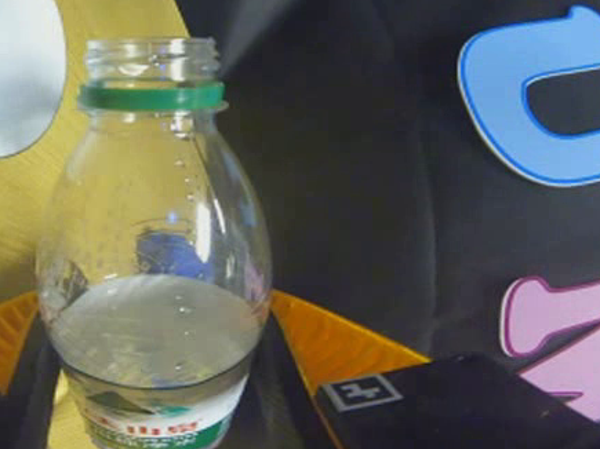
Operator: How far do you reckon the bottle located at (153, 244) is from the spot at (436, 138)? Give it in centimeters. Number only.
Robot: 49.4
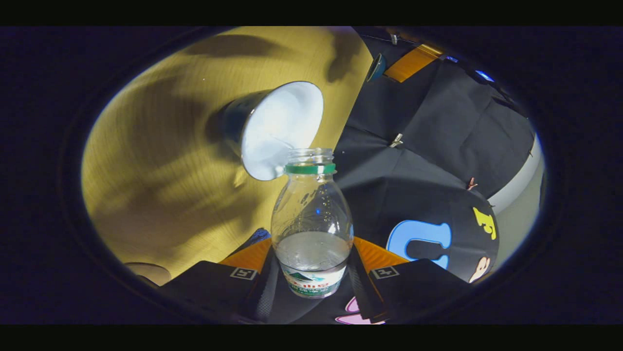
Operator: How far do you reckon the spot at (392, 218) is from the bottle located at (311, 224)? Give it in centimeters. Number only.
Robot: 46.5
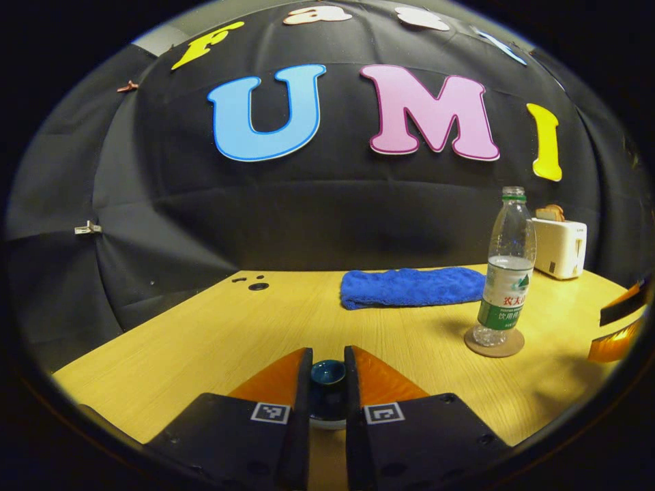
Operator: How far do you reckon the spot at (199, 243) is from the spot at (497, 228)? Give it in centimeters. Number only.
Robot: 72.5
